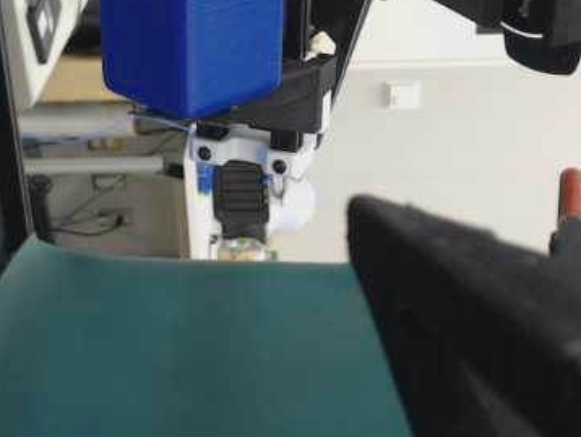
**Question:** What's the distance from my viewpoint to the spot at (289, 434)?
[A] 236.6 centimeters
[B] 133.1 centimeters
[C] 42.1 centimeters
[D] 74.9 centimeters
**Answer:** [D]

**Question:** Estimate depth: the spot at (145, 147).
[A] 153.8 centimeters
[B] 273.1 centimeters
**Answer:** [B]

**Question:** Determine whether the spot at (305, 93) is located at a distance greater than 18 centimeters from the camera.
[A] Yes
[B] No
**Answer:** [A]

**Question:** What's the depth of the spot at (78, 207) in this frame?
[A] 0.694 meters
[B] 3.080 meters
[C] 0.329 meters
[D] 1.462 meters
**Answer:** [B]

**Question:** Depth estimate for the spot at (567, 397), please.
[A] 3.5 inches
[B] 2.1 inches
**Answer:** [A]

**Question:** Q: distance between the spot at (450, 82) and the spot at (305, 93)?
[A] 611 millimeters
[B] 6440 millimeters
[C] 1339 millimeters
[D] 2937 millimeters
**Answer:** [D]

